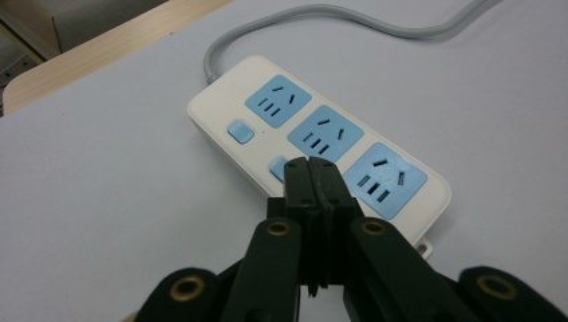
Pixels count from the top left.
Check whether the distance from the camera to the spot at pixel column 168, row 234 exceeds 0.5 m. no
Find the depth of the spot at pixel column 118, row 18. 1.477 m
In this picture, how far from the camera is the spot at pixel column 48, row 16? 1.520 m
Which lies at a shorter distance from the camera: the spot at pixel column 359, row 169 or the spot at pixel column 504, row 58? the spot at pixel column 359, row 169
